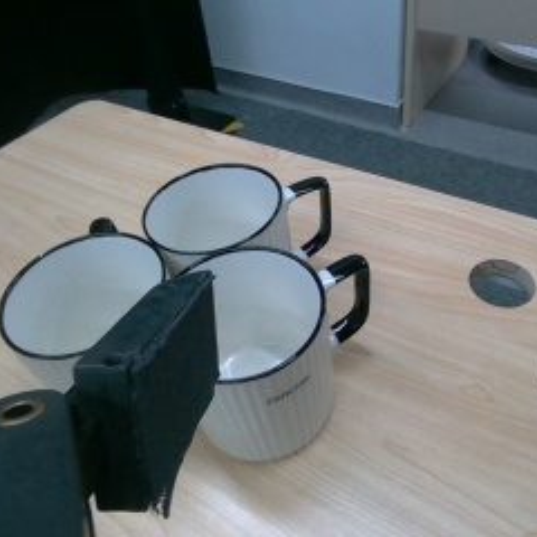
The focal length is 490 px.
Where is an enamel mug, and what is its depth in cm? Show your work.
Location: (278, 336)
Opposite edges: (278, 251), (278, 457)
Size in pixels = 457 - 251 = 206 px
Actual size ≈ 11.7 cm
Depth = focal length · actual size / size in pixels = 490 · 11.7 / 206 = 27.8 cm
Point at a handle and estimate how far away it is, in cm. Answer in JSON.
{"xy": [350, 265], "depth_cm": 27.8}
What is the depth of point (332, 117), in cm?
169.9
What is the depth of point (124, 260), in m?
0.289
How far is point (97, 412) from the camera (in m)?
0.064
